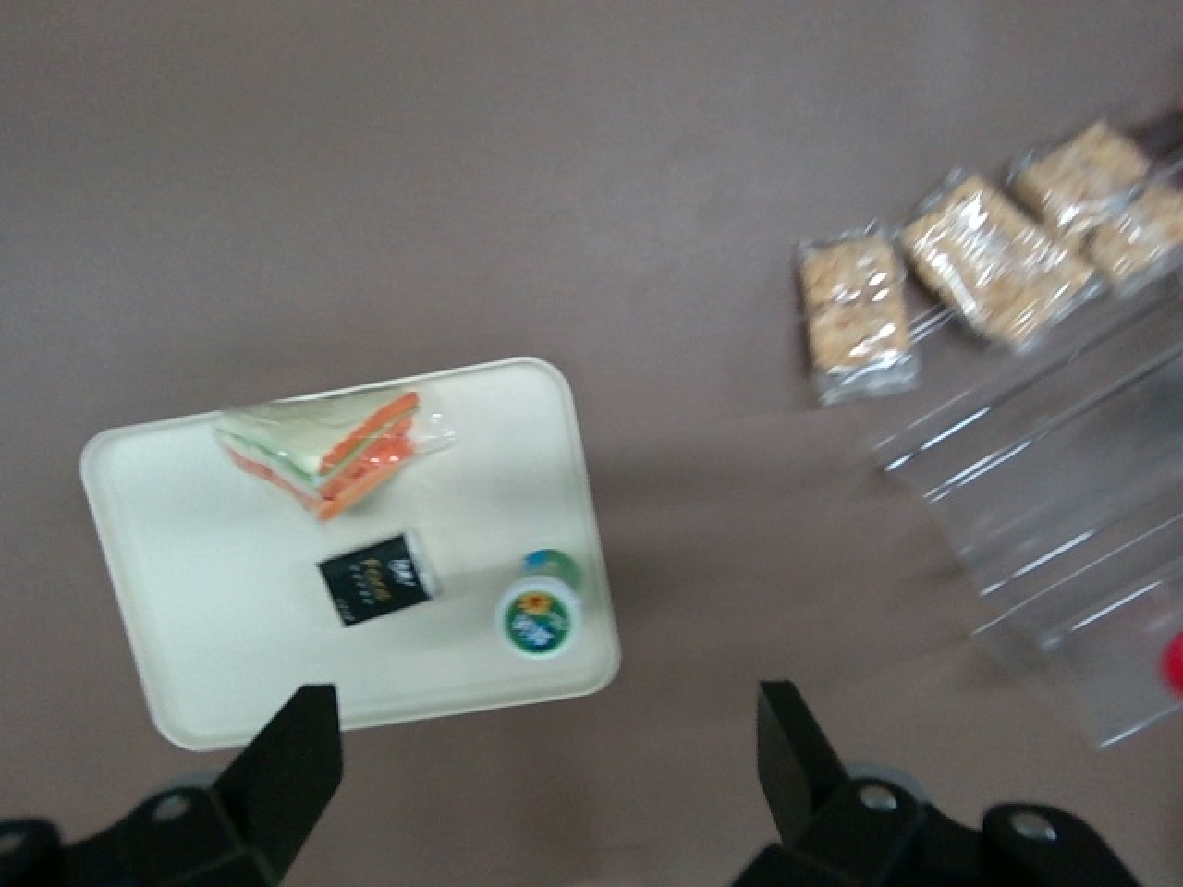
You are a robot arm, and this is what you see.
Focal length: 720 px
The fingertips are 15.1 inches off the table.
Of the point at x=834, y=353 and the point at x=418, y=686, the point at x=834, y=353 is higher.
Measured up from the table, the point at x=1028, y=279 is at 1.8 inches.
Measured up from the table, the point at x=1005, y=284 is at 1.6 inches.
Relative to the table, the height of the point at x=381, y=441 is 1.9 inches.
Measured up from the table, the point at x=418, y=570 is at 1.1 inches.
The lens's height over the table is 20.8 inches.
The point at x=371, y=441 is 2.3 inches above the table.
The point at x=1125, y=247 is 2.1 inches above the table.
